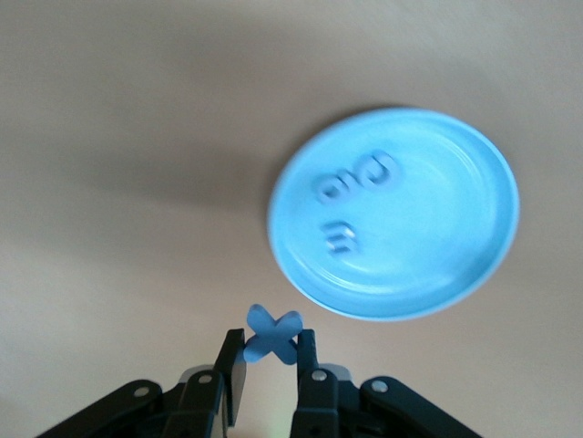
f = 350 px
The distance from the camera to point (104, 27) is 249 mm.
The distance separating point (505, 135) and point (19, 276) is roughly 478 mm.
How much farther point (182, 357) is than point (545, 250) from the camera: 97 mm.
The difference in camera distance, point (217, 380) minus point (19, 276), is -253 mm.
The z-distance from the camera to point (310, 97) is 264 mm.
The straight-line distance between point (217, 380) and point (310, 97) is 212 mm.
